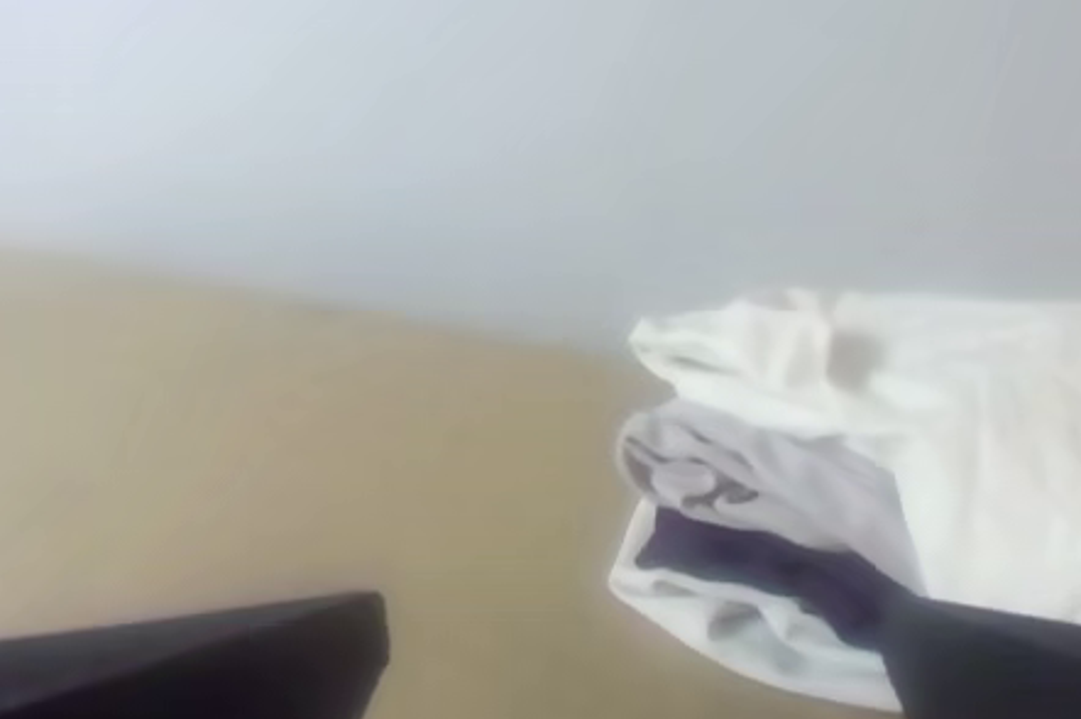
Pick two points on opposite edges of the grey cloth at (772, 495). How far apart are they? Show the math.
Real size ~ 4.1 cm
Edges: (761, 532), (792, 437)
Size in the image = sqrt((792 - 761)**2 + (532 - 437)**2) = 100 px
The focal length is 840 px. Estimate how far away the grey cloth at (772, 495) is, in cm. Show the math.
Depth = focal length * real size / size in the image = 840 * 4.1 / 100 = 34.4 cm
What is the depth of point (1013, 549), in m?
0.264
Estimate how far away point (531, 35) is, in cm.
67.8
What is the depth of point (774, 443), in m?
0.348
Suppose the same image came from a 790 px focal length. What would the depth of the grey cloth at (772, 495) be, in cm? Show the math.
Depth = focal length * real size / size in the image = 790 * 4.1 / 100 = 32.4 cm
